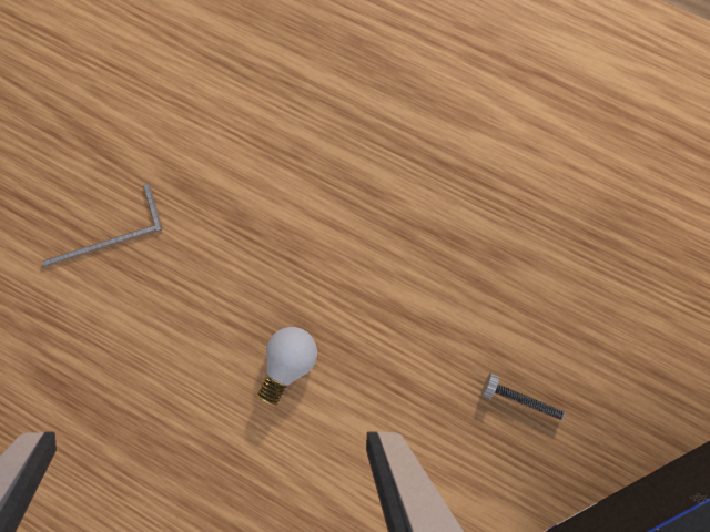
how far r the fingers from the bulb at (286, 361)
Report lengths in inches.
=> 7.8
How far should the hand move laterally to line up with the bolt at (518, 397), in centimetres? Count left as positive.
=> -13.3
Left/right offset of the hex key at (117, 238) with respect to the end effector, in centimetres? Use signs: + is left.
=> 6.4
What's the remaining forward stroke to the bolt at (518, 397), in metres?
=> 0.181
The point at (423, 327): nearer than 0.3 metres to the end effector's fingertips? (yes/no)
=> Yes
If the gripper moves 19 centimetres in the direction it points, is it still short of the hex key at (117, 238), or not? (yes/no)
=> Yes
